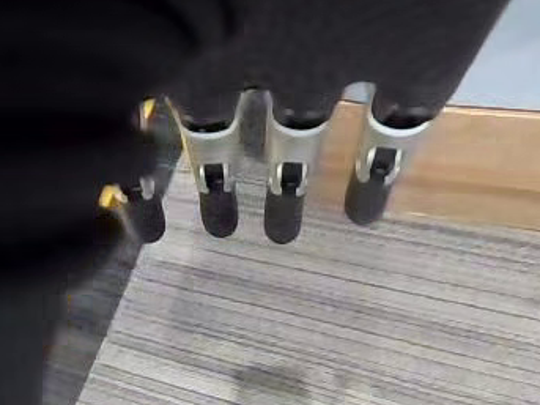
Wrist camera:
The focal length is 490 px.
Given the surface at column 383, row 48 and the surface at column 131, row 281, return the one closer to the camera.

the surface at column 383, row 48

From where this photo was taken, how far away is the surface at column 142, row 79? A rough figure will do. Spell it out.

three inches

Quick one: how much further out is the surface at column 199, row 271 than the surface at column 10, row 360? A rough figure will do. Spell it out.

twenty-two inches

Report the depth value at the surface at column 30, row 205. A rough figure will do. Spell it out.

two inches

